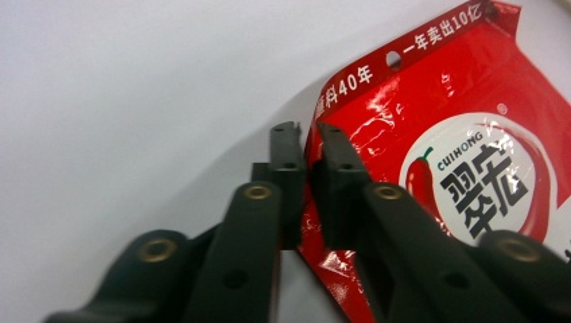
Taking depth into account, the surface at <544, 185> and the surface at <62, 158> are 19 centimetres apart.
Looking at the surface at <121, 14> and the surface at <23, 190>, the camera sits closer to the surface at <23, 190>.
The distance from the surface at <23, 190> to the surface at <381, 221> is 11 centimetres.
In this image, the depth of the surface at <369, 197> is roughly 7 centimetres.
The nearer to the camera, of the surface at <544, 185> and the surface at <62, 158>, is the surface at <62, 158>.
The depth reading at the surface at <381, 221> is 6 centimetres.
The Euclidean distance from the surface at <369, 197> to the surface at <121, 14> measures 12 centimetres.
